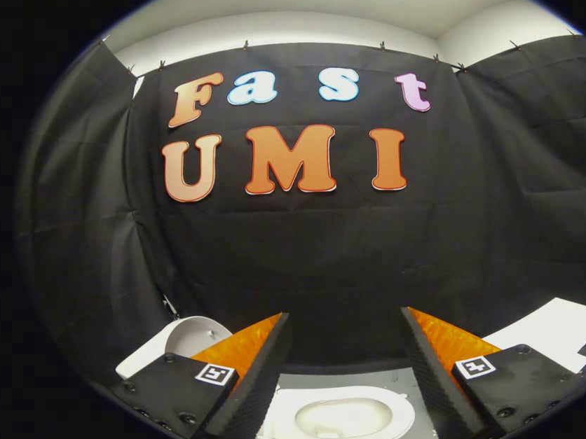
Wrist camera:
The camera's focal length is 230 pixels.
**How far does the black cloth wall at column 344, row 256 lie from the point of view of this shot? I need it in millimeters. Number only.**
978

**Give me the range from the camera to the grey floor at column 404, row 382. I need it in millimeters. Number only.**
863

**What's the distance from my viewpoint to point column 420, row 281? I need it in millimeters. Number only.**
956

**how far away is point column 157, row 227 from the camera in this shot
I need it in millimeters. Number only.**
1084

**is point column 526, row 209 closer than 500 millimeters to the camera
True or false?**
False.

